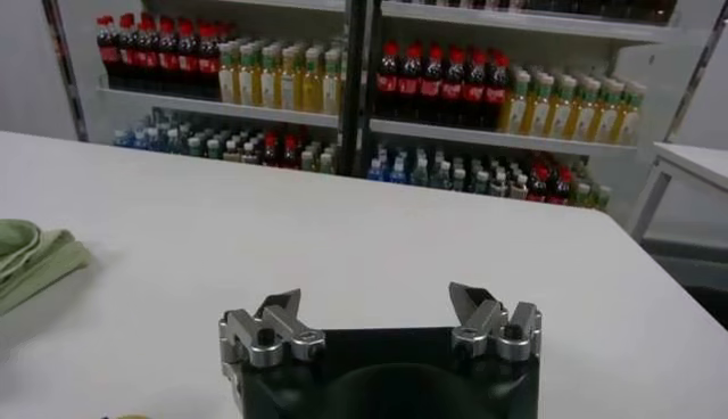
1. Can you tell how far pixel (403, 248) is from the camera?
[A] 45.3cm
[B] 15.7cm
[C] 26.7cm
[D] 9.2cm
[A] 45.3cm
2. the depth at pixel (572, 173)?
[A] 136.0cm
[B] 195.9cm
[A] 136.0cm
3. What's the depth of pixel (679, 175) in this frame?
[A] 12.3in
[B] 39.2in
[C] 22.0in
[B] 39.2in
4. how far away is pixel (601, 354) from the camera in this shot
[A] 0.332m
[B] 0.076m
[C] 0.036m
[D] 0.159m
[A] 0.332m
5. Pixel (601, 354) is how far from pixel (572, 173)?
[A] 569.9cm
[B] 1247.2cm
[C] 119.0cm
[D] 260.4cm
[C] 119.0cm
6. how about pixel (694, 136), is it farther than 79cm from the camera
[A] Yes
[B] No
[A] Yes
